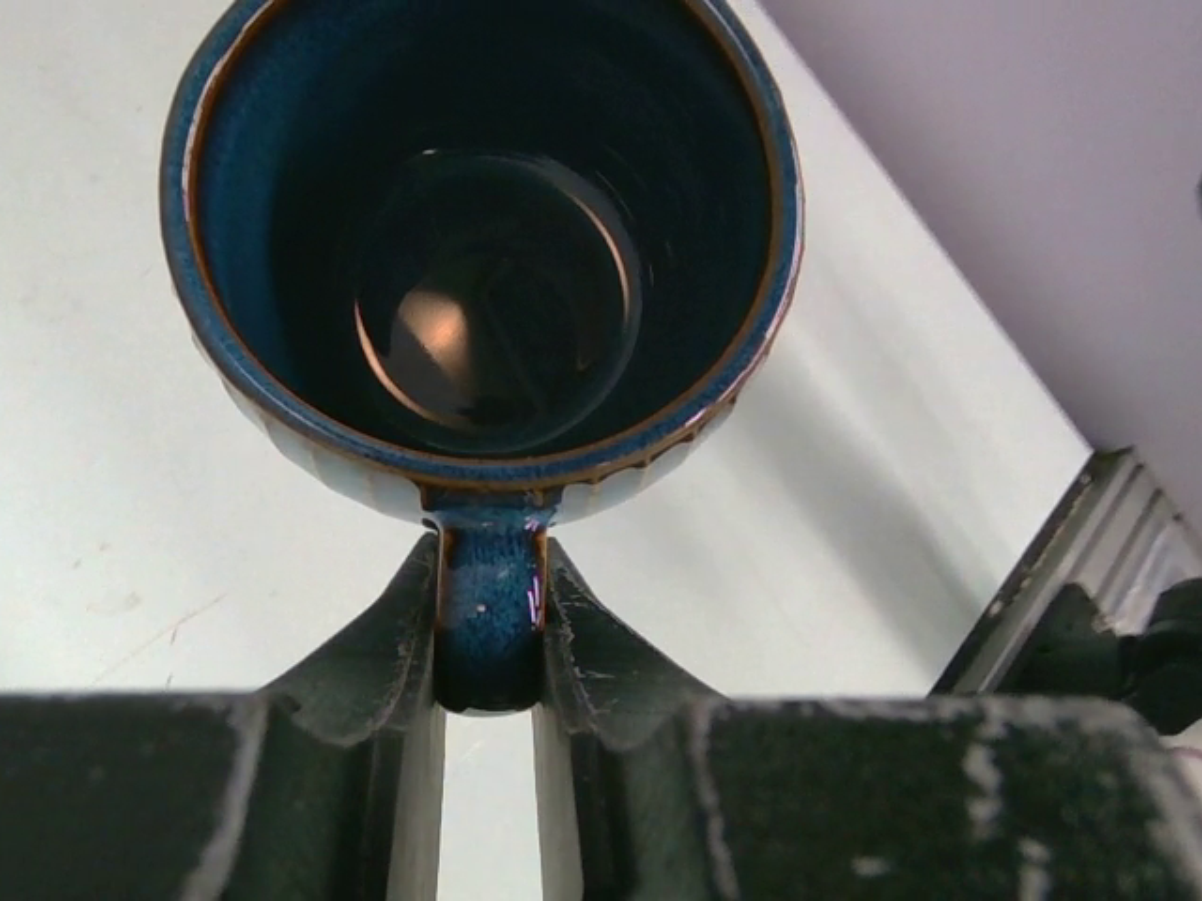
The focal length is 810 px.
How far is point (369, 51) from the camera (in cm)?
12.3
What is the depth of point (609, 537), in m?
0.478
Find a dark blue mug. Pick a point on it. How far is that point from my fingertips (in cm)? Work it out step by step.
Where the fingertips would meet: pixel (494, 555), depth ≈ 14.9 cm
Dark blue mug: pixel (483, 183), depth ≈ 14.8 cm
Forward = object depth - fingertip depth = 14.8 - 14.9 = -0.1 cm
Right of the fingertips ≈ -0.2 cm
Down from the fingertips ≈ -6.8 cm
Distance = sqrt(forward^2 + right^2 + down^2) = sqrt((-0.1)^2 + (-0.2)^2 + (-6.8)^2) = 6.8 cm
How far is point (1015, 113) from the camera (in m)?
0.705
